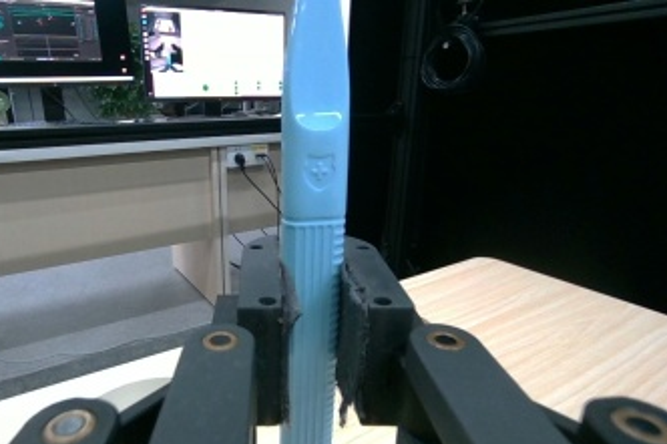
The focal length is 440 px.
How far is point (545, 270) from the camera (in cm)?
114.9
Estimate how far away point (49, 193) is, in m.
1.381
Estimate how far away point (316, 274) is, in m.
0.091
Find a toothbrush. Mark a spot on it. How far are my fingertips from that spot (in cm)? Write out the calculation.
Where the fingertips would meet: pixel (308, 270), depth: about 11.4 cm
Toothbrush: pixel (312, 201), depth: about 8.7 cm
Ahead = object depth - fingertip depth = 8.7 - 11.4 = -2.7 cm
Right of the fingertips: about -0.1 cm
Down from the fingertips: about -1.5 cm
Total distance = sqrt(ahead^2 + right^2 + down^2) = sqrt((-2.7)^2 + (-0.1)^2 + (-1.5)^2) = 3.1 cm
